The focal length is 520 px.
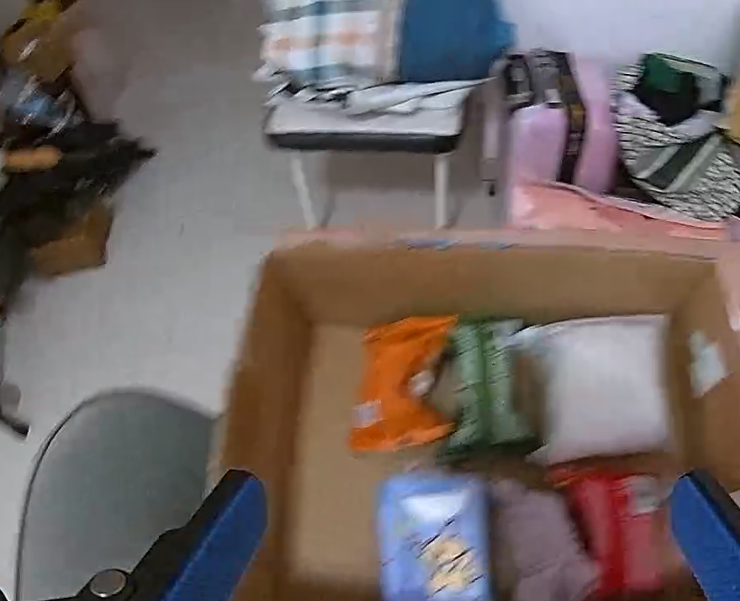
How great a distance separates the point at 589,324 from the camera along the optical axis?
344 millimetres

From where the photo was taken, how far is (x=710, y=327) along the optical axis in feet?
1.00

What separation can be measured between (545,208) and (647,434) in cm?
67.6

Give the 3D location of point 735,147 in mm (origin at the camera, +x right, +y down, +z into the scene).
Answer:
(739, -334, 839)

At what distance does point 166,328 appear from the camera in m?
1.31

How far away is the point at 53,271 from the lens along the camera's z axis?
1.48m

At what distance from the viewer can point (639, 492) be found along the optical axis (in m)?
0.29

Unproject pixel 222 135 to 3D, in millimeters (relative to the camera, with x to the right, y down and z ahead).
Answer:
(-528, -566, 1686)

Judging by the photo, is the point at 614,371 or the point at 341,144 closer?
the point at 614,371

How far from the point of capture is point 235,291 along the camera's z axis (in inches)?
52.51

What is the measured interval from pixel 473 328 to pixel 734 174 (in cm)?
84.9

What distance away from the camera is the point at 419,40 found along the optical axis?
0.89 metres

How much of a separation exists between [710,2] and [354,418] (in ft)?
3.54

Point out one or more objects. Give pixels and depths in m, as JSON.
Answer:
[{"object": "red pack", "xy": [622, 535], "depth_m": 0.273}, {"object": "green pack", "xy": [488, 392], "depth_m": 0.335}, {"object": "orange pack", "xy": [399, 384], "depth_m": 0.350}, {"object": "open cardboard box", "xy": [282, 426], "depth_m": 0.366}, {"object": "light blue pack", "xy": [433, 548], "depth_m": 0.296}, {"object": "mauve cloth", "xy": [542, 548], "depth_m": 0.273}]

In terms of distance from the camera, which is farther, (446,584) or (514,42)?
(514,42)

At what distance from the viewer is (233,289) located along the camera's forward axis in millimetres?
1338

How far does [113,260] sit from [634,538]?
157.0 centimetres

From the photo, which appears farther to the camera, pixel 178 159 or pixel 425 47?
pixel 178 159
